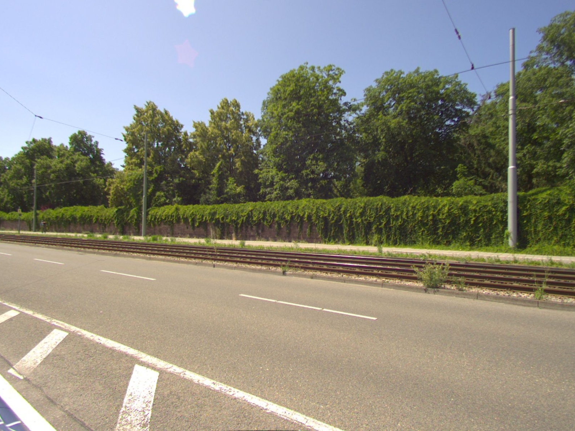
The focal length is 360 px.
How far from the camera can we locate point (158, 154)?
1665 inches

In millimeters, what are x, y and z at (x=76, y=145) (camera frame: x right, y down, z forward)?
(-38678, -12471, 63696)

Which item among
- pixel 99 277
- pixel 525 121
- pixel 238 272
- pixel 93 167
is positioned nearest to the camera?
pixel 99 277

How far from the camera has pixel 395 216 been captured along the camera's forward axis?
828 inches

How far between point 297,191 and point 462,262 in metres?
14.6

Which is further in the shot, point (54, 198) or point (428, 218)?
point (54, 198)

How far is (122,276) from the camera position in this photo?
32.0ft

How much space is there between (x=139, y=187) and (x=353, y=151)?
2301 centimetres

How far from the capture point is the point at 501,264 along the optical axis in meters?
13.5

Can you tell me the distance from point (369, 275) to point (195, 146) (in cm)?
3523

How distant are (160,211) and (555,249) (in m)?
30.8

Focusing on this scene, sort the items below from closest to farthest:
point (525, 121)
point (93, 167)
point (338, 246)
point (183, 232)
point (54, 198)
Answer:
point (338, 246) → point (525, 121) → point (183, 232) → point (54, 198) → point (93, 167)

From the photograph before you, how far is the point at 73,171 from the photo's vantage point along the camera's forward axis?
56077mm

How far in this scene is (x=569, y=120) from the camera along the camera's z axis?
22.1 metres

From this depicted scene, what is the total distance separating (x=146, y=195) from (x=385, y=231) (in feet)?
85.5

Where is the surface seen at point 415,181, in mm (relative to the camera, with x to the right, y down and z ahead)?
(10211, -2645, 29330)

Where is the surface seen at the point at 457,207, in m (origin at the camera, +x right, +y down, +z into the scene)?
(8.81, -0.42, 19.13)

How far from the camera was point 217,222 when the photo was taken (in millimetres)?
30083

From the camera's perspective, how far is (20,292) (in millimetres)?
7233

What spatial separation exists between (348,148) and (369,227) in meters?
8.22

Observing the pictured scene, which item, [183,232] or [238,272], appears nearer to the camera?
[238,272]

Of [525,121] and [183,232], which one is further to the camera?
[183,232]

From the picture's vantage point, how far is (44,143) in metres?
64.6
